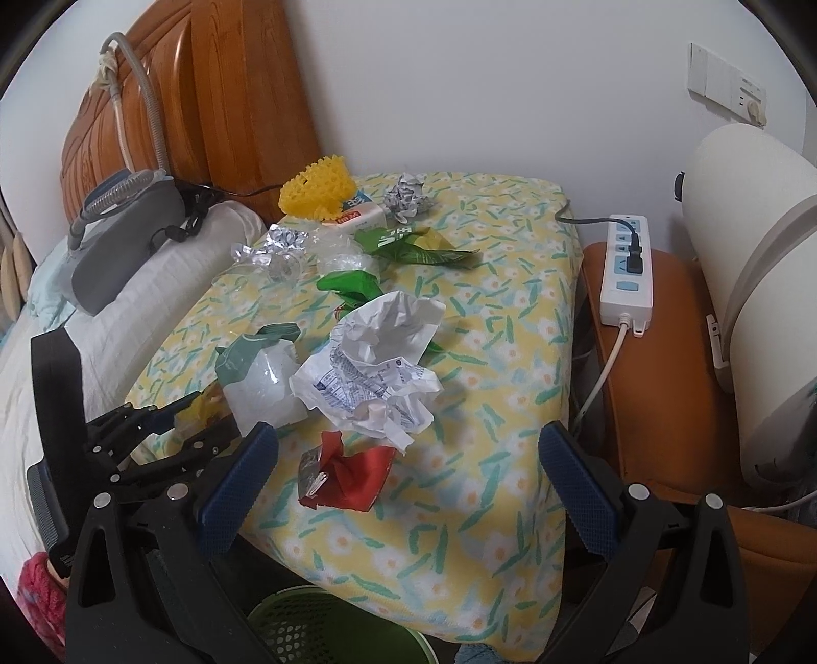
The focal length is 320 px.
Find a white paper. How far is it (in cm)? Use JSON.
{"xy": [364, 379], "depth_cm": 17.9}
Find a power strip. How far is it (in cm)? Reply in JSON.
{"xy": [625, 291], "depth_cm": 26.1}
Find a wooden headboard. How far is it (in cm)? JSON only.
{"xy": [217, 125], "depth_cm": 36.0}
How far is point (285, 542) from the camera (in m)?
0.154
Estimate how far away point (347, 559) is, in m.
0.145
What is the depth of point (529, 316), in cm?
24.0
